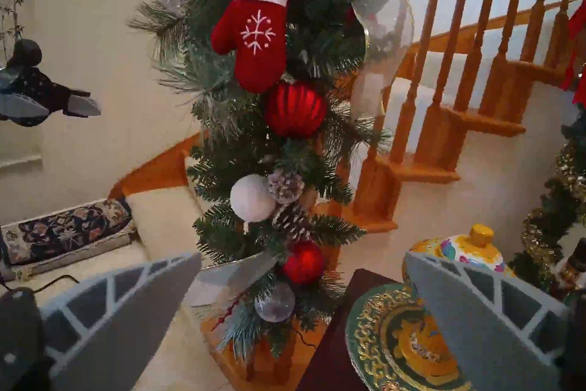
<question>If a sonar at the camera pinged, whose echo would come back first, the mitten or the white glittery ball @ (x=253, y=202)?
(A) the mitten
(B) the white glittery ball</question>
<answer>(A) the mitten</answer>
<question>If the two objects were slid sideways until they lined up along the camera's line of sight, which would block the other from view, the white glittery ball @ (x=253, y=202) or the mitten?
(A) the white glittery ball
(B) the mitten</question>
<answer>(B) the mitten</answer>
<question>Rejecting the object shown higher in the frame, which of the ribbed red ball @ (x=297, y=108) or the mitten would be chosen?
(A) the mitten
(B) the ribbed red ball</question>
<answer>(B) the ribbed red ball</answer>
